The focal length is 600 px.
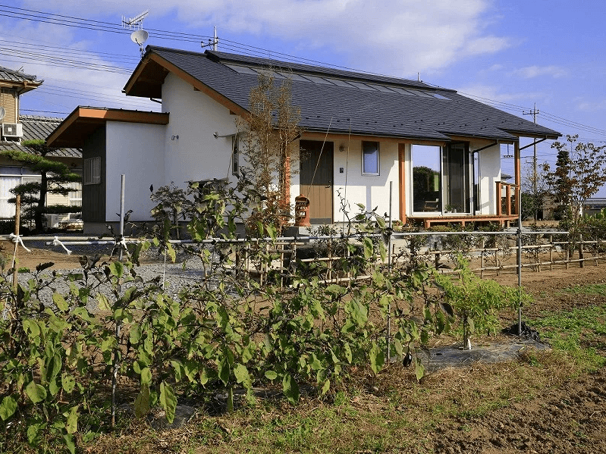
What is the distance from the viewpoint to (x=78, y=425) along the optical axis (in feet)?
11.6

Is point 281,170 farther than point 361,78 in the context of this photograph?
No

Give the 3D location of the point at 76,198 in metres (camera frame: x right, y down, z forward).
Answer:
(-9.62, -1.23, 25.58)

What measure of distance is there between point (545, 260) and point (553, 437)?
10.5 meters

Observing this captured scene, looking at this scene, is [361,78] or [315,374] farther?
[361,78]

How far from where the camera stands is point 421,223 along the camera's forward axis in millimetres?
15729

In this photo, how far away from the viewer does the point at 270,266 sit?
174 inches

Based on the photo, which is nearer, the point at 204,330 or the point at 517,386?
the point at 204,330

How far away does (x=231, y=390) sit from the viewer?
3.60m

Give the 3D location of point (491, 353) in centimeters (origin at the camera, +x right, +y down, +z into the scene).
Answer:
(171, 114, 544)

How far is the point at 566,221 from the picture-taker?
665 inches

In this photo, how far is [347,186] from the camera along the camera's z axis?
1500 centimetres

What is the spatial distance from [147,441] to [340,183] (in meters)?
11.9

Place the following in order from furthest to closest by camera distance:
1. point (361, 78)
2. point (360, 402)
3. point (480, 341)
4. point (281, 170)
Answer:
point (361, 78) → point (281, 170) → point (480, 341) → point (360, 402)

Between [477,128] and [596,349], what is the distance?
12.6 metres

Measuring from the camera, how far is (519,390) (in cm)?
454

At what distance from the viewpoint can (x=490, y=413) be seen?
13.3 ft

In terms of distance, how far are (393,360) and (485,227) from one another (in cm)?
1035

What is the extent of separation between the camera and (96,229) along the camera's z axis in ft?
55.4

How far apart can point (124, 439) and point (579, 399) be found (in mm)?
3171

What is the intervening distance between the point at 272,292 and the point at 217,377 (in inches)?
26.5

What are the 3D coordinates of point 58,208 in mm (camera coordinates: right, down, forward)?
(-8668, -671, 21270)

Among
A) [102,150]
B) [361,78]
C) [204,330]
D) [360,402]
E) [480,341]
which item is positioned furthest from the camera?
[361,78]
